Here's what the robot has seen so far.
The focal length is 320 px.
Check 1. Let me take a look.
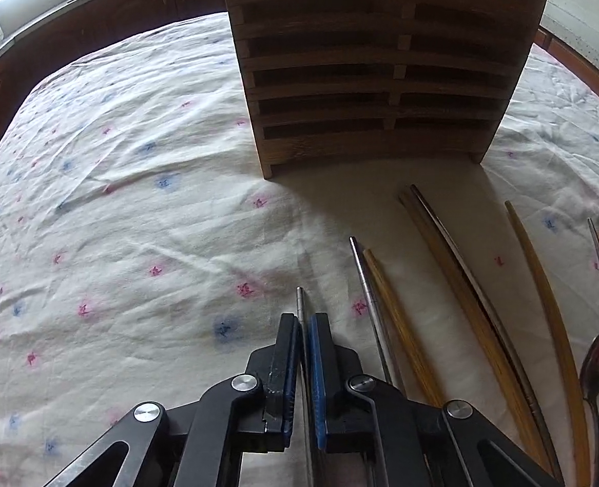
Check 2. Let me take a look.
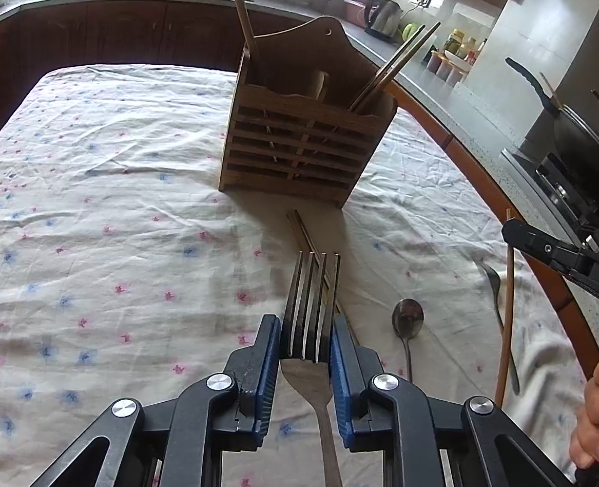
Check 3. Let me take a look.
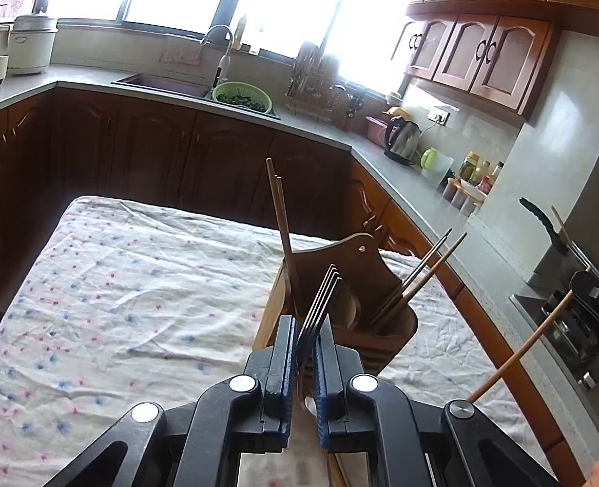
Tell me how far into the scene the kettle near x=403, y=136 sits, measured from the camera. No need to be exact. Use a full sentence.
In camera coordinates, the kettle near x=403, y=136 has a depth of 149 cm.

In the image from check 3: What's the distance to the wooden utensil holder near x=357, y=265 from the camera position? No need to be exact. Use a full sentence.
The wooden utensil holder near x=357, y=265 lies at roughly 33 cm from the camera.

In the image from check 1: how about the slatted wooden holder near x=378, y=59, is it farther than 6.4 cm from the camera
Yes.

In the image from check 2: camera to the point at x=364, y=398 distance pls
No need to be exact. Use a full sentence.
The point at x=364, y=398 is at a depth of 7 cm.

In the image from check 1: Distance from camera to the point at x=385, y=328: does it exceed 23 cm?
No.

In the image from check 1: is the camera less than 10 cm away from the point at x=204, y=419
Yes.

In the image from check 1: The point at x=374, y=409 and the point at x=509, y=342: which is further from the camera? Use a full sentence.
Ranking the point at x=374, y=409 and the point at x=509, y=342 by depth, the farther comes out as the point at x=509, y=342.

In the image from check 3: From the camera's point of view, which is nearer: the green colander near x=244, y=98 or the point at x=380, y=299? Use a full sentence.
For the green colander near x=244, y=98 versus the point at x=380, y=299, closer to the camera is the point at x=380, y=299.

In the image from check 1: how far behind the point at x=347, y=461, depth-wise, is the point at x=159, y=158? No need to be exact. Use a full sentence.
The point at x=159, y=158 is more remote from the camera than the point at x=347, y=461 by 9 cm.

